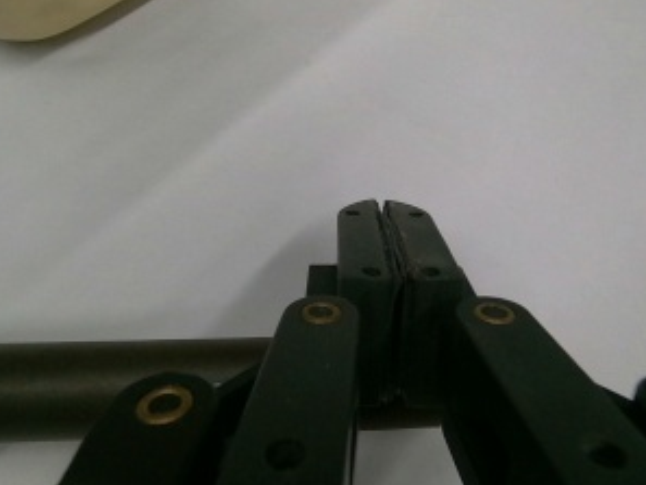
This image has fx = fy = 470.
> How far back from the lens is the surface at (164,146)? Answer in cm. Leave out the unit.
12.4
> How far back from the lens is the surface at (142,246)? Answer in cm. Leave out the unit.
11.5
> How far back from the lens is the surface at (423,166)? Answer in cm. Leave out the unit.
12.7
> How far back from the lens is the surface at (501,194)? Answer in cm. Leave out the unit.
12.5
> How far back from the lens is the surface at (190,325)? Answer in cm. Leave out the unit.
10.9
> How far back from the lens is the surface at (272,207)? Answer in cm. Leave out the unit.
12.0
